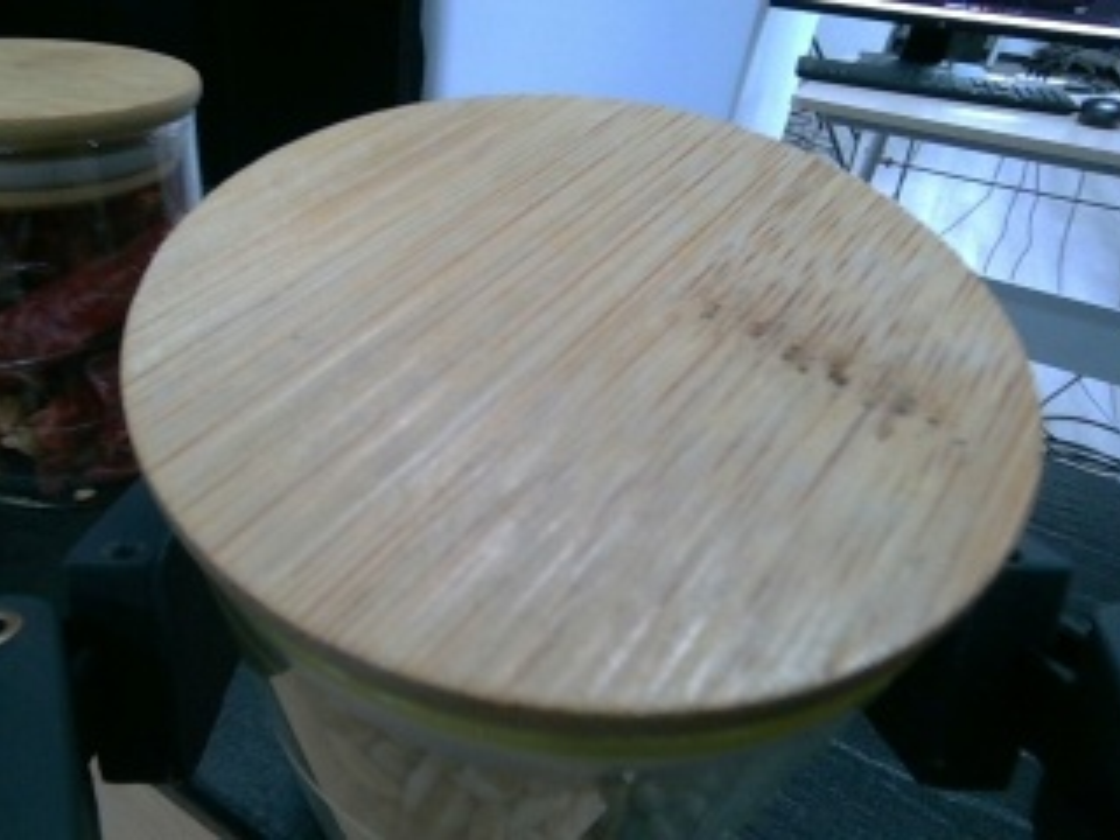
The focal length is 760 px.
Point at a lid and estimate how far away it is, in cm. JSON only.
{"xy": [582, 400], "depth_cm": 4.5}
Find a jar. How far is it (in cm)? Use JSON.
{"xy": [19, 145], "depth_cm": 12.6}
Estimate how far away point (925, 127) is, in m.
1.16
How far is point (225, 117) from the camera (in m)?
1.60
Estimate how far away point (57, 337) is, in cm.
15.1
